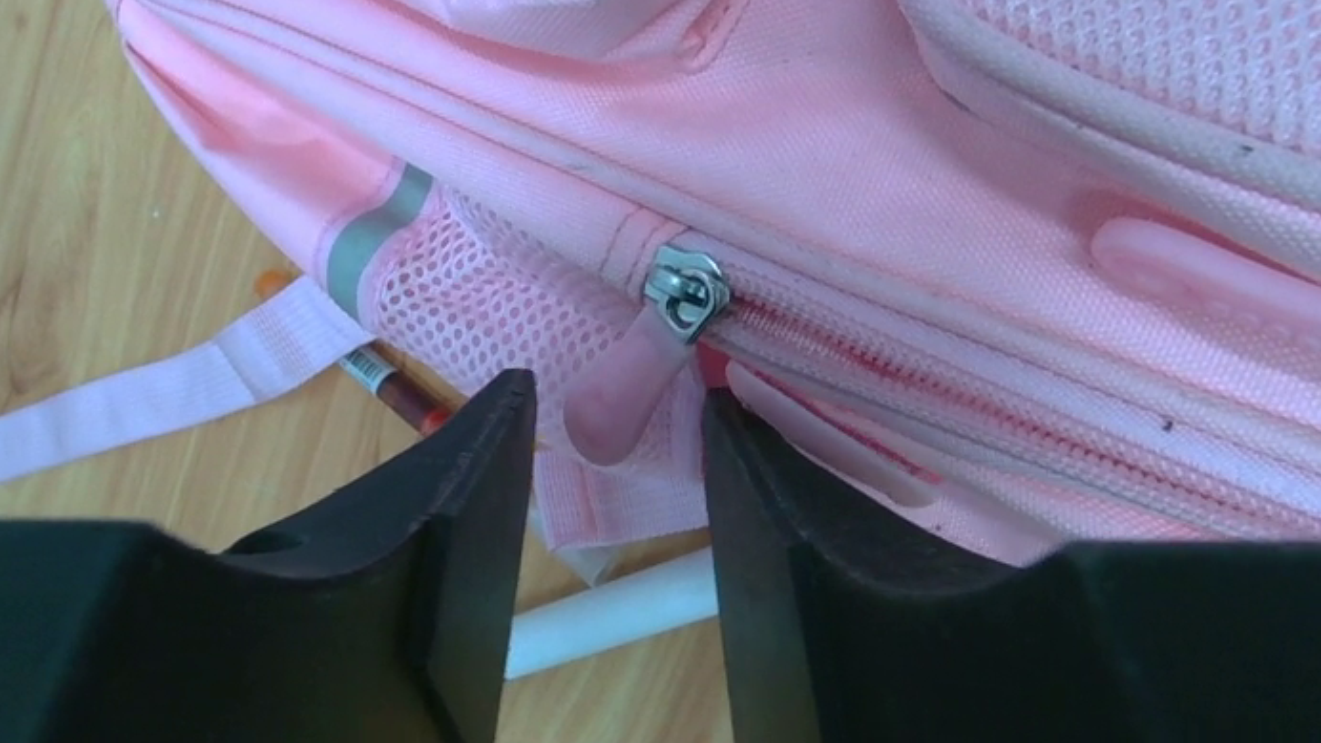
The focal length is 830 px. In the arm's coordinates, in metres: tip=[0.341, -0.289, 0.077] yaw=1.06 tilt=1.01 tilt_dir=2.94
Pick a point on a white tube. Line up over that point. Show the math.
White tube: at (621, 627)
Going straight down, the gripper lands at: (618, 397)
Offset right in the picture ~ -0.024 m
Offset up in the picture ~ -0.061 m
Picture right, in the arm's axes = (cos(yaw), sin(yaw)) = (cos(1.06), sin(1.06)) = (0.489, 0.872)
Picture up, in the arm's axes = (-sin(yaw), cos(yaw)) = (-0.872, 0.489)
Move = offset right * picture right + offset up * picture up = -0.024 * (0.489, 0.872) + (-0.061) * (-0.872, 0.489) = (0.041, -0.051) m
Target = tip + move = (0.341, -0.289) + (0.041, -0.051) = (0.382, -0.340) m
Distance to move = sqrt(0.041**2 + (-0.051)**2) = 0.065 m
Lined up to begin with (within 0.02 m)? 0.065 >= 0.02, so no
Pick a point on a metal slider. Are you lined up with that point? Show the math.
Metal slider: at (686, 293)
Going straight down, the gripper lands at: (618, 397)
Offset right in the picture ~ 0.024 m
Offset up in the picture ~ 0.016 m
Picture right, in the arm's axes = (cos(yaw), sin(yaw)) = (cos(1.06), sin(1.06)) = (0.489, 0.872)
Picture up, in the arm's axes = (-sin(yaw), cos(yaw)) = (-0.872, 0.489)
Move = offset right * picture right + offset up * picture up = 0.024 * (0.489, 0.872) + 0.016 * (-0.872, 0.489) = (-0.002, 0.029) m
Target = tip + move = (0.341, -0.289) + (-0.002, 0.029) = (0.339, -0.260) m
Distance to move = sqrt((-0.002)**2 + 0.029**2) = 0.029 m
Lined up (within 0.02 m)? 0.029 >= 0.02, so no
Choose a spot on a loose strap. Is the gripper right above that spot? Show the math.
Loose strap: at (125, 413)
Going straight down, the gripper lands at: (618, 397)
Offset right in the picture ~ -0.225 m
Offset up in the picture ~ -0.018 m
Picture right, in the arm's axes = (cos(yaw), sin(yaw)) = (cos(1.06), sin(1.06)) = (0.489, 0.872)
Picture up, in the arm's axes = (-sin(yaw), cos(yaw)) = (-0.872, 0.489)
Move = offset right * picture right + offset up * picture up = -0.225 * (0.489, 0.872) + (-0.018) * (-0.872, 0.489) = (-0.094, -0.205) m
Target = tip + move = (0.341, -0.289) + (-0.094, -0.205) = (0.247, -0.494) m
Distance to move = sqrt((-0.094)**2 + (-0.205)**2) = 0.226 m
Lined up (within 0.02 m)? 0.226 >= 0.02, so no
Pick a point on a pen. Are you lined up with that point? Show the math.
Pen: at (388, 394)
Going straight down, the gripper lands at: (618, 397)
Offset right in the picture ~ -0.098 m
Offset up in the picture ~ -0.006 m
Picture right, in the arm's axes = (cos(yaw), sin(yaw)) = (cos(1.06), sin(1.06)) = (0.489, 0.872)
Picture up, in the arm's axes = (-sin(yaw), cos(yaw)) = (-0.872, 0.489)
Move = offset right * picture right + offset up * picture up = -0.098 * (0.489, 0.872) + (-0.006) * (-0.872, 0.489) = (-0.043, -0.088) m
Target = tip + move = (0.341, -0.289) + (-0.043, -0.088) = (0.298, -0.377) m
Distance to move = sqrt((-0.043)**2 + (-0.088)**2) = 0.098 m
Lined up (within 0.02 m)? 0.098 >= 0.02, so no
